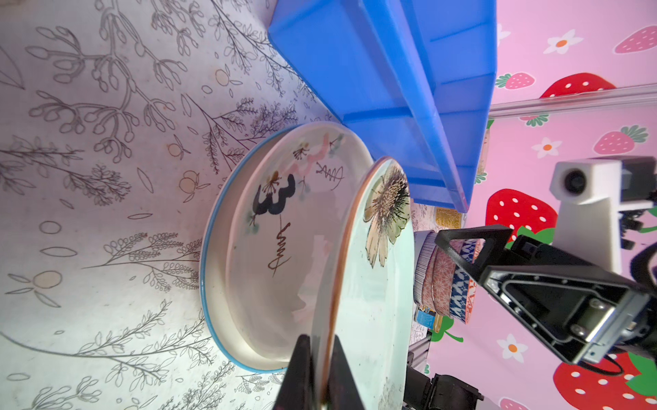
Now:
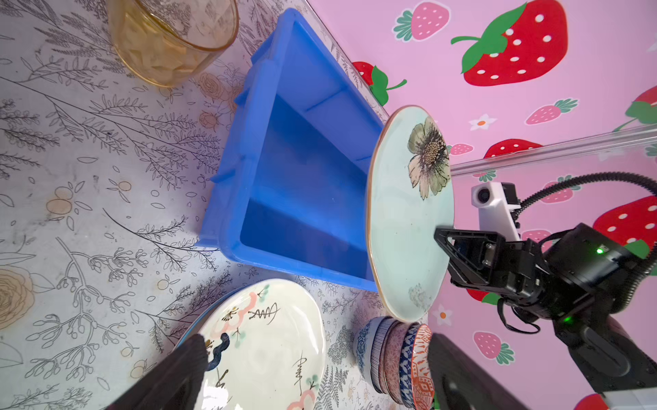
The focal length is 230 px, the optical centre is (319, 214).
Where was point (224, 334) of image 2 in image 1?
[291, 176]
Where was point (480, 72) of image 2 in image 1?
out of view
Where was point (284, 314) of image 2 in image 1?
[347, 186]
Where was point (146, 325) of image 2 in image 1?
[200, 125]
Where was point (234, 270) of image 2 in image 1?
[300, 108]
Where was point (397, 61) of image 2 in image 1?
out of view
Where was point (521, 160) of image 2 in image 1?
[584, 103]
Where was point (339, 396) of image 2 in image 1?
hidden
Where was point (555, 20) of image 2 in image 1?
out of view
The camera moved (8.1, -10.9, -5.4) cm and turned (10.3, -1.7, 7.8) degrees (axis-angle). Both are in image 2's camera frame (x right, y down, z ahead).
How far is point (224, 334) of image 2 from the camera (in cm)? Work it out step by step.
Match in image 1: (291, 176)
Lens distortion: small, but non-square pixels can throw off triangulation
Estimated depth ≈ 24.3 cm
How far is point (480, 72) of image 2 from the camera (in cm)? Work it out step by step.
Match in image 1: out of view, so can't triangulate
Estimated depth ≈ 51.7 cm
